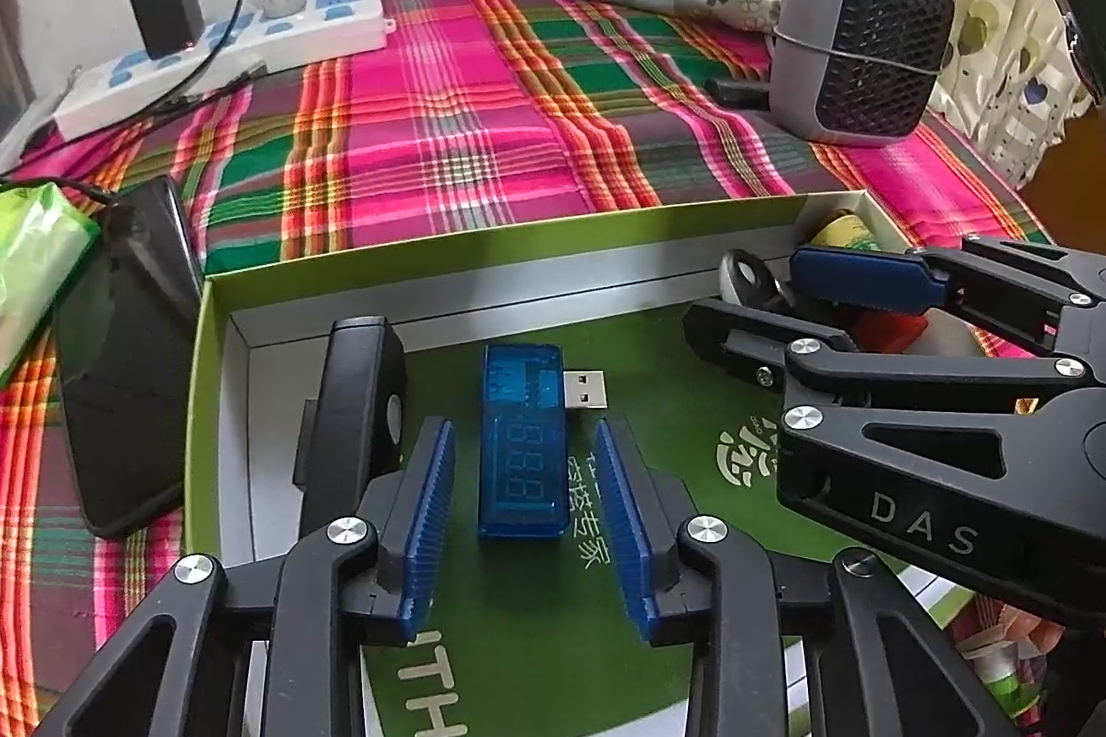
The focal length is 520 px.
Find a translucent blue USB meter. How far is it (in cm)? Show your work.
Position in the image: (523, 474)
Endpoints: (480, 441), (565, 441)
Size in the image = 565 − 480 = 85 px
Physical size ≈ 2.1 cm
Distance = focal length × physical size / size in the image = 520 × 2.1 / 85 = 12.8 cm
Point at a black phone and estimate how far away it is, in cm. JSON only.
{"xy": [125, 318], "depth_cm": 15.7}
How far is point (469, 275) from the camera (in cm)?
15.3
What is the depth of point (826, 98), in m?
0.223
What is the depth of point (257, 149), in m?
0.234
